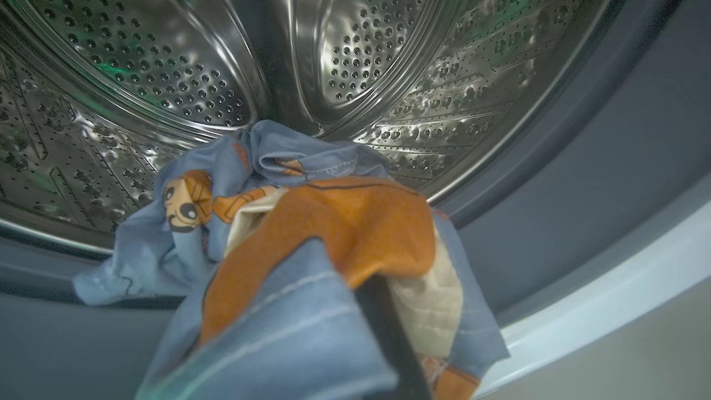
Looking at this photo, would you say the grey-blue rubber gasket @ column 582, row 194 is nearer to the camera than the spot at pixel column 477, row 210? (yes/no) Yes.
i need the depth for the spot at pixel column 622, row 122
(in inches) 3.9 inches.
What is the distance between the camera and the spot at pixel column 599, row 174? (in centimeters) 10.4 centimeters.
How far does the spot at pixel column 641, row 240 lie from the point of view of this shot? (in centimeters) 9.0 centimeters.
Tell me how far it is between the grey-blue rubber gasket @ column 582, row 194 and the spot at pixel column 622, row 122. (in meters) 0.030 meters.
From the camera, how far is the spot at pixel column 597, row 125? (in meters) 0.106 meters.
